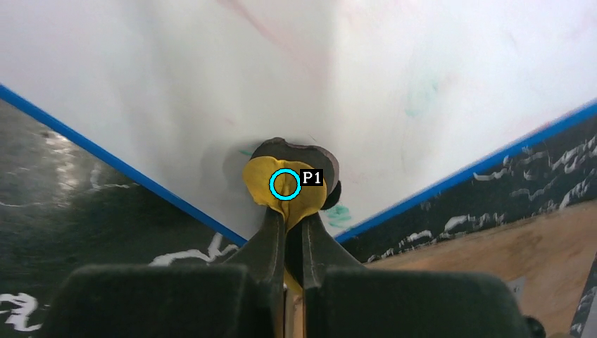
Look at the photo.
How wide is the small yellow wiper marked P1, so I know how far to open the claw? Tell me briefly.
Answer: Approximately 0.034 metres.
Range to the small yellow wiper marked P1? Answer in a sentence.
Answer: It's 0.118 metres away.
